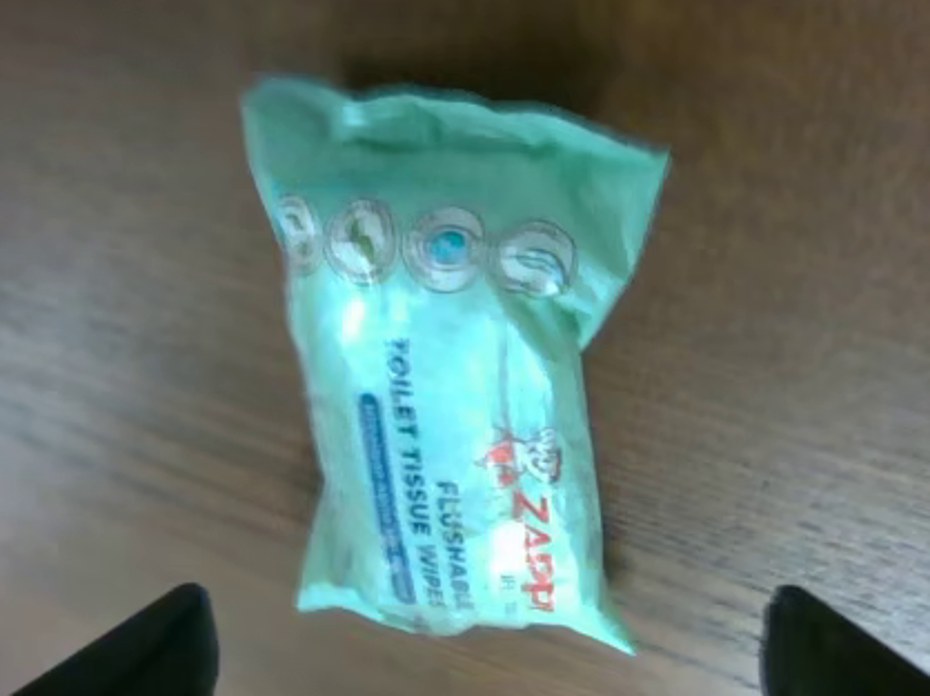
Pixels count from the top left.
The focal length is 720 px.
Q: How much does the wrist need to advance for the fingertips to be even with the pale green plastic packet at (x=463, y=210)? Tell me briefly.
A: Close to 4.0 centimetres.
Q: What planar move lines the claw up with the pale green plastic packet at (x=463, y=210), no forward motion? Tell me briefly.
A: Shift 0.2 centimetres to the left and 4.6 centimetres up.
